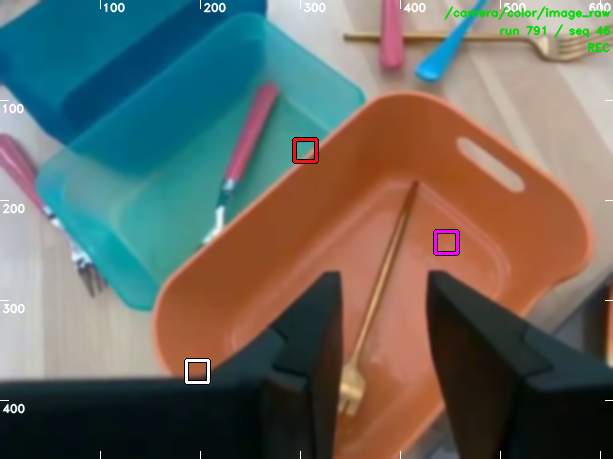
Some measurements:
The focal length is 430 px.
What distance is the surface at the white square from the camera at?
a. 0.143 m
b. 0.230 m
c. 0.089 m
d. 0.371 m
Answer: b
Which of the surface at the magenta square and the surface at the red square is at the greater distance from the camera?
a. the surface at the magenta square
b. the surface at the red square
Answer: b
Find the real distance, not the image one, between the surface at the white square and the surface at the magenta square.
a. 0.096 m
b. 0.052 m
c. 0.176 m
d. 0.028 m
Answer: c
